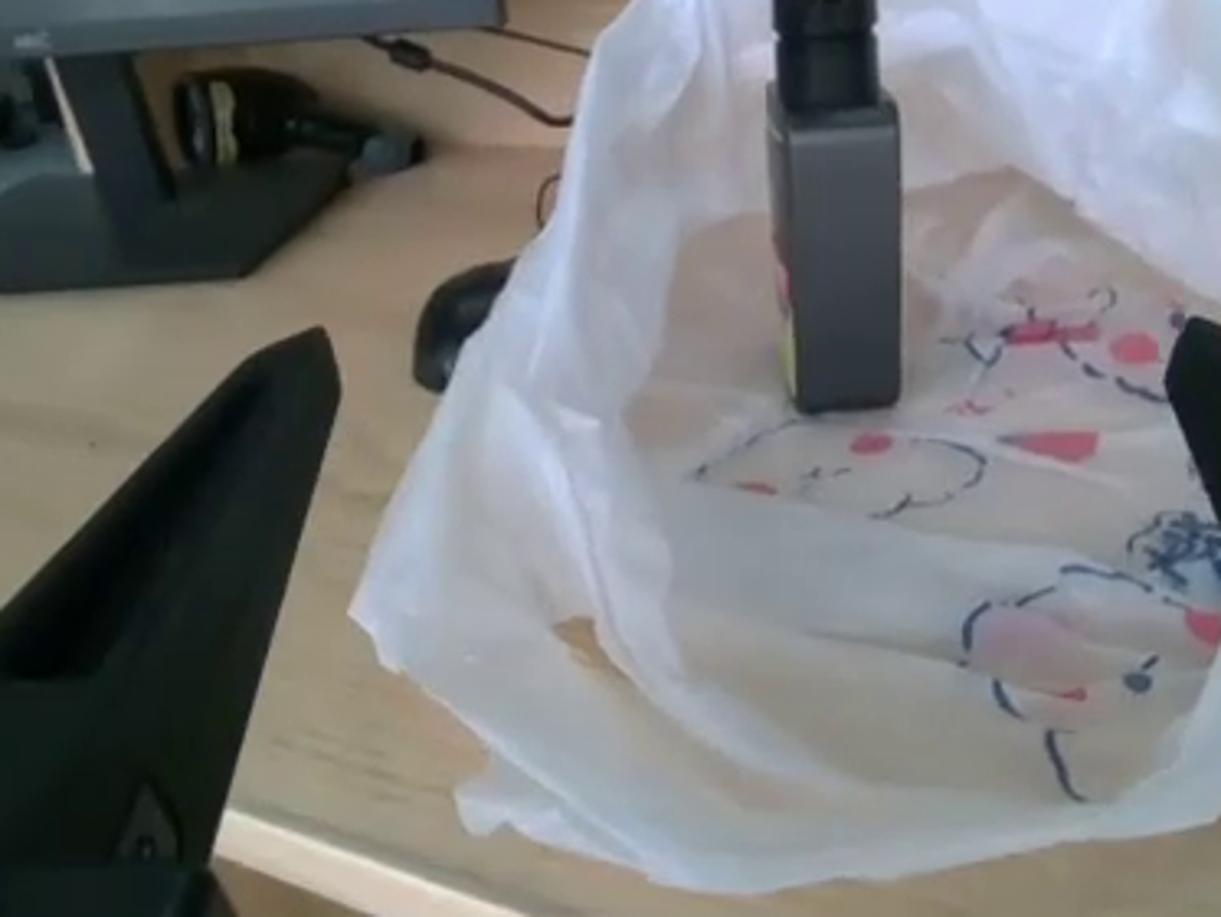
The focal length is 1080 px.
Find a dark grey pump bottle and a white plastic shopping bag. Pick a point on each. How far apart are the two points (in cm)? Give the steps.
Dark grey pump bottle: at (833, 201), depth ≈ 33.6 cm
White plastic shopping bag: at (950, 633), depth ≈ 25.9 cm
Gap in the image plane ≈ 11.9 cm
Depth gap = 33.6 - 25.9 = 7.7 cm
Distance = sqrt(gap in the image plane^2 + depth gap^2) = sqrt(11.9^2 + 7.7^2) = 14.2 cm
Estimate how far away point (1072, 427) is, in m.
0.344
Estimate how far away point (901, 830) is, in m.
0.194
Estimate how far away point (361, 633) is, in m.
0.296
